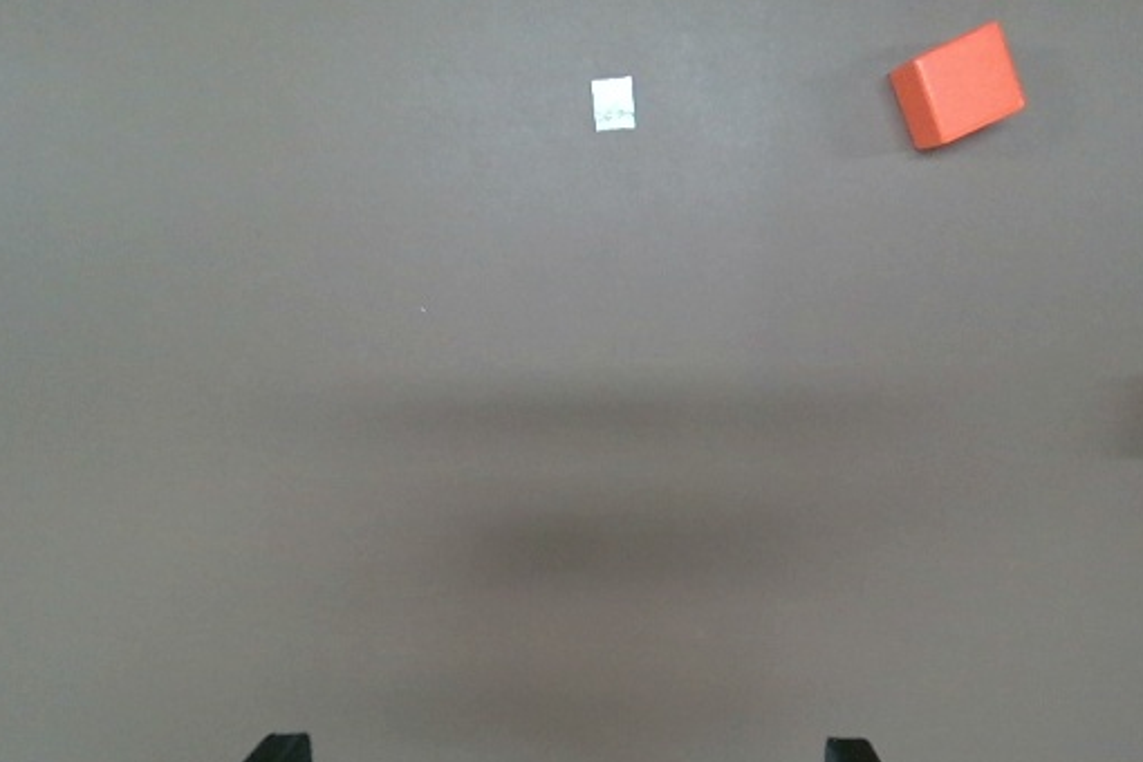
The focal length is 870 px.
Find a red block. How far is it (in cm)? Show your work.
Location: (960, 88)
Edge pixels: (940, 46), (976, 128)
Size in the image = √((976 - 940)² + (128 - 46)²) = 90 px
Physical size ≈ 4.8 cm
Depth = focal length · physical size / size in the image = 870 · 4.8 / 90 = 46.4 cm
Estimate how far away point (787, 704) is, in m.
0.614
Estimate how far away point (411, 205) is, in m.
0.537
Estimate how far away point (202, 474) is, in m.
0.578
